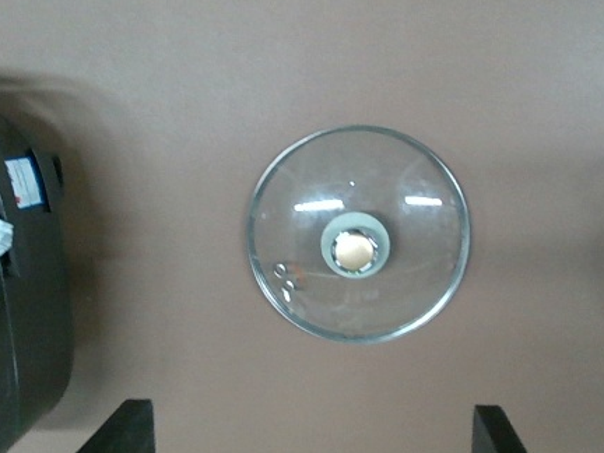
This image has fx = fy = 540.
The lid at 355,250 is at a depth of 52.1 cm.
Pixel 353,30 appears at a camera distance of 54.9 cm.
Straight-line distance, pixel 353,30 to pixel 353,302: 29.1 cm.
